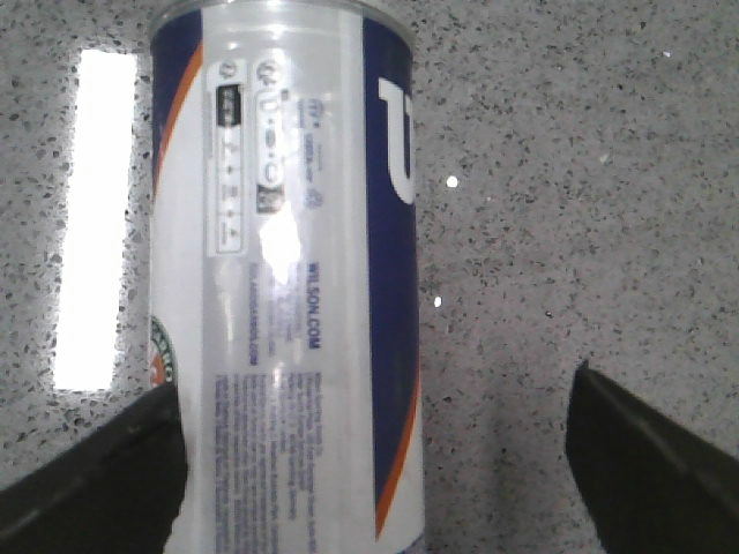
Q: Compute the x-y correction (tool frame, no approach) needed to point the gripper at the can.
A: 0.7 inches left / 1.1 inches up
